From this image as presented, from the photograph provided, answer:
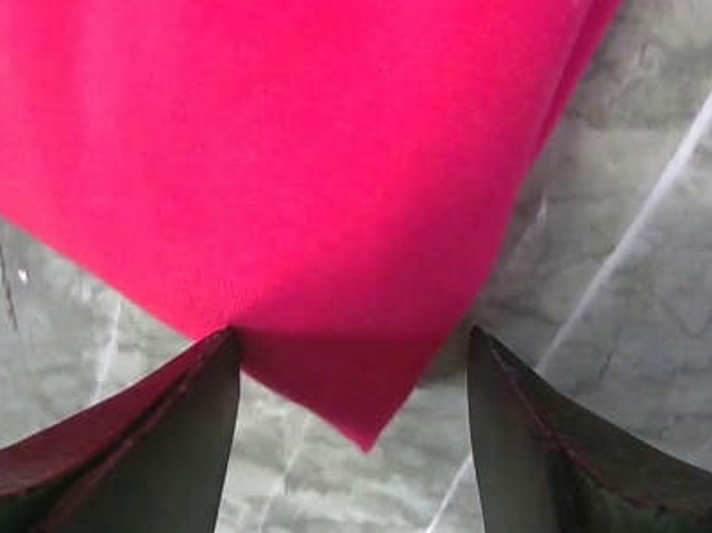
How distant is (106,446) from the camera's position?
8.6 centimetres

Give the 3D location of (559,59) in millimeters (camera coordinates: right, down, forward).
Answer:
(34, -34, 115)

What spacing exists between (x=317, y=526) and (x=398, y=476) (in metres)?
0.04

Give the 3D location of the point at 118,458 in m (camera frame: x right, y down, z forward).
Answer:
(-0.028, 0.022, 0.082)

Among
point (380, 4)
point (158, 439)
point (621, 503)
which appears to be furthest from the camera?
point (380, 4)

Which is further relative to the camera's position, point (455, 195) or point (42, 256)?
point (42, 256)

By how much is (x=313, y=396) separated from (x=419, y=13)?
9.1 centimetres

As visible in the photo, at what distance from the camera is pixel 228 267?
15.8 cm

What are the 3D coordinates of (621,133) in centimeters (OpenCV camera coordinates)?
(4.7, -2.3, 12.1)

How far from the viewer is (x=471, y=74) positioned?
0.12 metres

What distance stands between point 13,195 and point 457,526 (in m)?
0.14

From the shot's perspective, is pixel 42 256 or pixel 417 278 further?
pixel 42 256

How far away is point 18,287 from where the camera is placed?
216mm

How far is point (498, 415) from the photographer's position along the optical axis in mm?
109

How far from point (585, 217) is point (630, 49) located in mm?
31

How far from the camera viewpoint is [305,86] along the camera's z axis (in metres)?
0.13

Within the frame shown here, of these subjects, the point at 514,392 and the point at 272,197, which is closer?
the point at 514,392

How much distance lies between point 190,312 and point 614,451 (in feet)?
0.37

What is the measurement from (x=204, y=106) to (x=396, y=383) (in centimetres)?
7.3

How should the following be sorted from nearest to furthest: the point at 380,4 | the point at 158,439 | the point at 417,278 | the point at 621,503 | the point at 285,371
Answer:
the point at 621,503
the point at 158,439
the point at 380,4
the point at 417,278
the point at 285,371

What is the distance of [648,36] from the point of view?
0.11 metres

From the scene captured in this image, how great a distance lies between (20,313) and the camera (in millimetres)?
221

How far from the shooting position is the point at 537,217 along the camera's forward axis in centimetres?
13.4
